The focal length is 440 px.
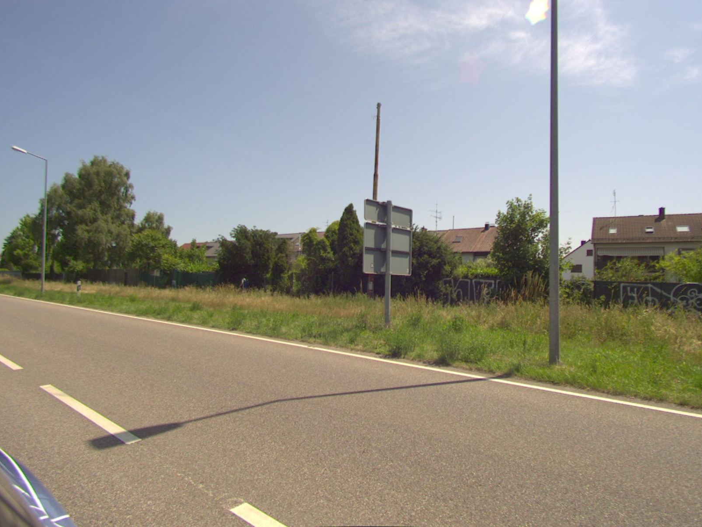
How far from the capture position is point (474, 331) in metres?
10.5

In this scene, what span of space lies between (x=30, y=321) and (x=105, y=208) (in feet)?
135

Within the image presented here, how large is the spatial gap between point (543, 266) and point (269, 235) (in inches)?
733

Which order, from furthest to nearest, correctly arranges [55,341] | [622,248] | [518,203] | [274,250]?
[622,248]
[274,250]
[518,203]
[55,341]

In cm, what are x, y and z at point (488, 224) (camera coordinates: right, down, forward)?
(1979, -547, 6185)

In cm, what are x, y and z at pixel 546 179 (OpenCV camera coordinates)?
(295, -122, 646)

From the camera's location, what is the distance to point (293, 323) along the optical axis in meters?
12.8

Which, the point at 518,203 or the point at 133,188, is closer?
the point at 518,203

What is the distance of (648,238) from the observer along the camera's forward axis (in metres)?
46.9

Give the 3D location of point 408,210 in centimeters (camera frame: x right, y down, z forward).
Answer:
(159, -141, 1186)

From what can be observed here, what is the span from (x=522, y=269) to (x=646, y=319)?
10896 mm

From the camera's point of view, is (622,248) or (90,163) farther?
(90,163)

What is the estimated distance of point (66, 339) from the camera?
1024 centimetres

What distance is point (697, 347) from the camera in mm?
7667

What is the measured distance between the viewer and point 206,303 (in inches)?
784

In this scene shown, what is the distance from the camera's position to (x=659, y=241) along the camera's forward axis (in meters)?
46.0

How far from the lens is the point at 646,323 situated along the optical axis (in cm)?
899

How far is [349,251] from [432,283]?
193 inches

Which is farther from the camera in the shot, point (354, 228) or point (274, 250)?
point (274, 250)

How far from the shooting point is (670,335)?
8400 mm

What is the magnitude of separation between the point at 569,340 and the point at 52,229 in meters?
57.1

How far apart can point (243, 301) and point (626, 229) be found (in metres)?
48.5

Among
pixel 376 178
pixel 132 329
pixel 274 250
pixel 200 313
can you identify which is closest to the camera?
pixel 132 329
